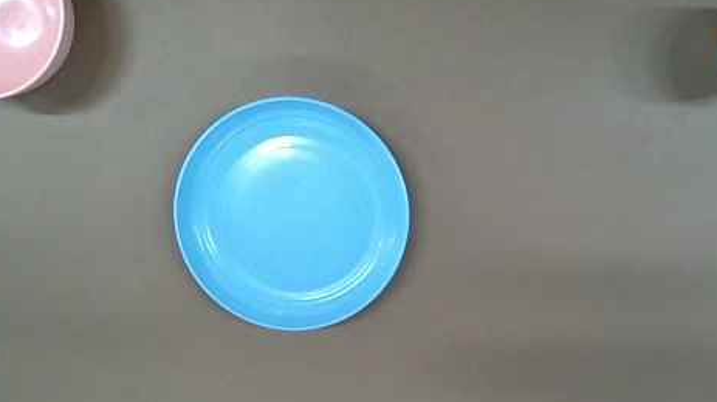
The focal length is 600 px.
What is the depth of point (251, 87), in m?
0.510
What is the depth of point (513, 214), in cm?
52.8
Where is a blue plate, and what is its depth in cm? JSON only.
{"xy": [291, 214], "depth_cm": 52.3}
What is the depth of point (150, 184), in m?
0.524
